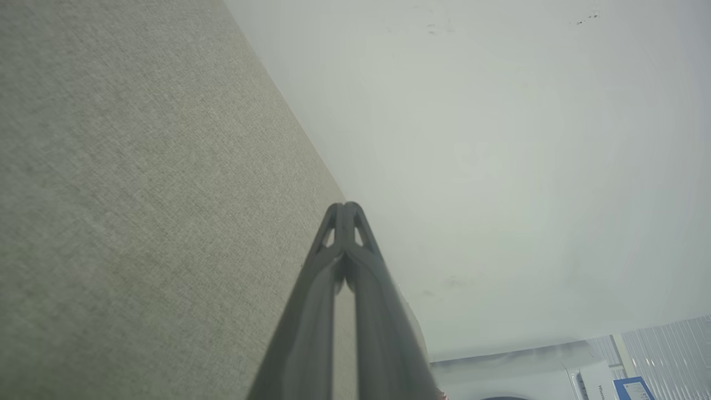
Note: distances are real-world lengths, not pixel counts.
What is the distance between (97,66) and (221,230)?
126 millimetres

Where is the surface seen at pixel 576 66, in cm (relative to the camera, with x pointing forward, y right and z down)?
(51.6, 43.3, -24.2)

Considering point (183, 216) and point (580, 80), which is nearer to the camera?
point (183, 216)

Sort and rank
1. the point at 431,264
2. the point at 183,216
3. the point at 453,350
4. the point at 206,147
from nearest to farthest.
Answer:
the point at 183,216 < the point at 206,147 < the point at 431,264 < the point at 453,350

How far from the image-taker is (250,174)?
24.9 cm

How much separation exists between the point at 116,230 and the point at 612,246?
1071mm

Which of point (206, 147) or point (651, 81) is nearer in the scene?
point (206, 147)

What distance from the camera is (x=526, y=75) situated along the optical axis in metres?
0.529

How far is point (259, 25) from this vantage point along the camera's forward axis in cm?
50.2

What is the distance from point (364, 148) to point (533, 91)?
36.6 centimetres

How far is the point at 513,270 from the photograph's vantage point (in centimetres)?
83.0

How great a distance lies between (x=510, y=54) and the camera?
0.509 meters

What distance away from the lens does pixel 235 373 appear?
17.2 cm

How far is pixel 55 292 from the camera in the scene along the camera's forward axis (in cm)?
11.0

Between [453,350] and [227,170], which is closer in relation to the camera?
[227,170]

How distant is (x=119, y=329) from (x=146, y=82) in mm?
155

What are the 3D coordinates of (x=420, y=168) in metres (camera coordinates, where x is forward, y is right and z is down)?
(0.650, 0.155, -0.051)

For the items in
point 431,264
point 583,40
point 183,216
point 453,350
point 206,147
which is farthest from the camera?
point 453,350

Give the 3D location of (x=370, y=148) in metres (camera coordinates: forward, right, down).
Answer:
(0.626, 0.034, -0.097)

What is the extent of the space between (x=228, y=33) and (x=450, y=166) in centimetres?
51.6

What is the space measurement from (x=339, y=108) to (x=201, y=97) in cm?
38.0

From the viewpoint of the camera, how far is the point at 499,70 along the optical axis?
0.526m

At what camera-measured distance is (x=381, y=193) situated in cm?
69.3
